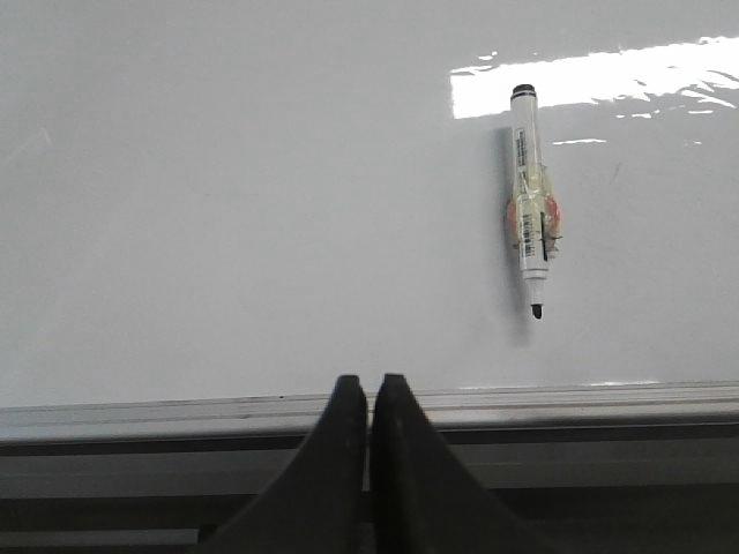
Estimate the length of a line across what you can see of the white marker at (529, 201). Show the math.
Actual size ≈ 2.5 cm
Edge pixels: (509, 205), (552, 197)
Size in pixels = sqrt((552 - 509)^2 + (205 - 197)^2) = 44 px
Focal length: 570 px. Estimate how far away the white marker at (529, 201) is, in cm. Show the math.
Distance from the camera = focal length * actual size / size in pixels = 570 * 2.5 / 44 = 32.4 cm
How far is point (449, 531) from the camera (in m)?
0.065
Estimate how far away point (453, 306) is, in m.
0.327
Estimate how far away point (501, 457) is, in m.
0.324
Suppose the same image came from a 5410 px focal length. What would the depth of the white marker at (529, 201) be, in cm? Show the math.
Distance from the camera = focal length * actual size / size in pixels = 5410 * 2.5 / 44 = 307.4 cm
